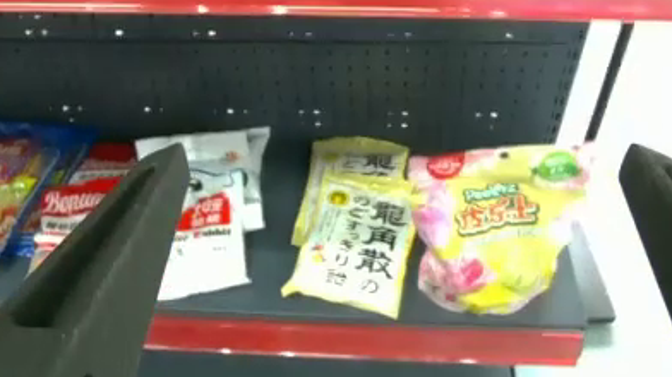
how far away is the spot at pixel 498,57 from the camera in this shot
That's 712 mm.
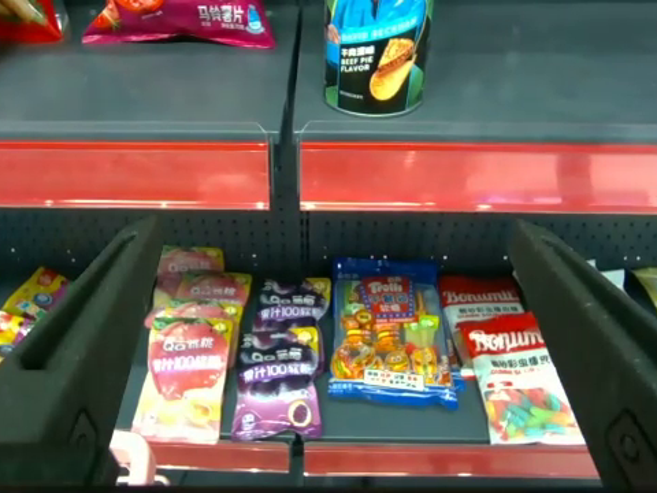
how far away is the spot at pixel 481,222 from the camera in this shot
That's 678 mm.
